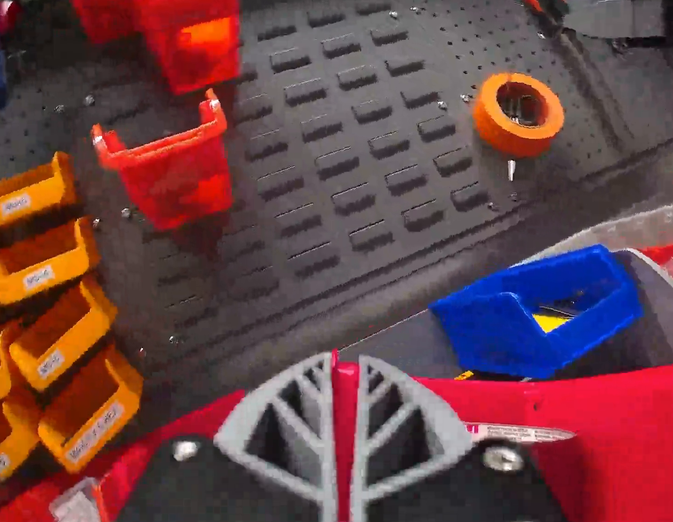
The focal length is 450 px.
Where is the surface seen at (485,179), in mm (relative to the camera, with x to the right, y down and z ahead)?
(198, -107, 581)

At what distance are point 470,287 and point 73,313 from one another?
42.8cm

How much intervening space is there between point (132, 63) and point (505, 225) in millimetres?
515

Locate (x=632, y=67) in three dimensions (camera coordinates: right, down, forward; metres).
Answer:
(0.492, -0.319, 0.673)

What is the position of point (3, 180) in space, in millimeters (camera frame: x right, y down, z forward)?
(-360, -84, 447)

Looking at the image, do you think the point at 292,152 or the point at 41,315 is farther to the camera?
the point at 292,152

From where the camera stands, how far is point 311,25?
57.6cm

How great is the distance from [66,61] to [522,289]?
0.605m

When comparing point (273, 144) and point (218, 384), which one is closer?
point (218, 384)

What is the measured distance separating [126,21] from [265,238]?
30.7cm

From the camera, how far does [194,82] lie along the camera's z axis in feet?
1.641

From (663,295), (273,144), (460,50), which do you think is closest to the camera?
(663,295)

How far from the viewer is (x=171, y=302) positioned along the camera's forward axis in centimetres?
48.5

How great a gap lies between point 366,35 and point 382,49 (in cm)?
3.0

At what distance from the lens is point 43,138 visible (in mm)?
489

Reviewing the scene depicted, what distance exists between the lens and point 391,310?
527 millimetres

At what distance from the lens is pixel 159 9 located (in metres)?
0.384

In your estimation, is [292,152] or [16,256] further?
[292,152]

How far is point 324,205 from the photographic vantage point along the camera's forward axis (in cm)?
53.5

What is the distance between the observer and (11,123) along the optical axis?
0.485m

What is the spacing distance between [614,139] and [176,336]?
0.668 m

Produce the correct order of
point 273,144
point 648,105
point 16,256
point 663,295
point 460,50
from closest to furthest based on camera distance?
point 663,295, point 16,256, point 273,144, point 460,50, point 648,105

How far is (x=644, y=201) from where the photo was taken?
0.583 meters
